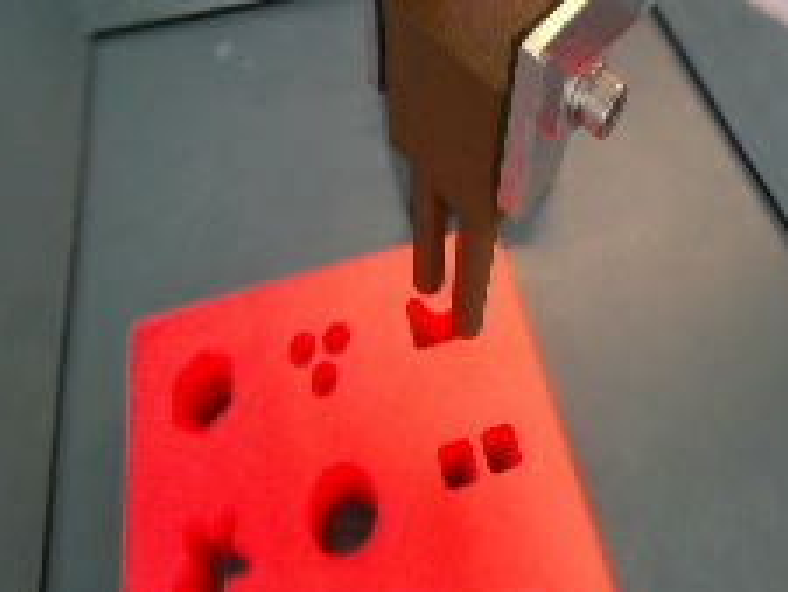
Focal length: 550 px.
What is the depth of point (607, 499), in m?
0.34
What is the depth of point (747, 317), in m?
0.40
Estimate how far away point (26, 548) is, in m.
0.30
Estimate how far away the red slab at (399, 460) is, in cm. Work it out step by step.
Actual size ≈ 23.5 cm
Edges: (127, 460), (569, 460)
Size in the image = 569 - 127 = 442 px
Depth = focal length * actual size / size in the image = 550 * 23.5 / 442 = 29.2 cm
